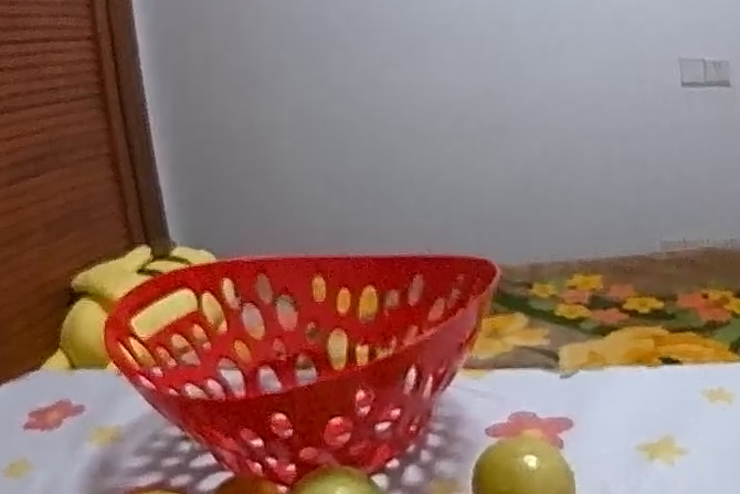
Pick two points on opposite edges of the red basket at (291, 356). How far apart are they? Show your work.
Real size ~ 17.9 cm
Opposite edges: (119, 370), (457, 370)
Apparent size = 457 - 119 = 338 px
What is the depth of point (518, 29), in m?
1.999
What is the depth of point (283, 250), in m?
2.454
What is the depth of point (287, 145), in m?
2.296
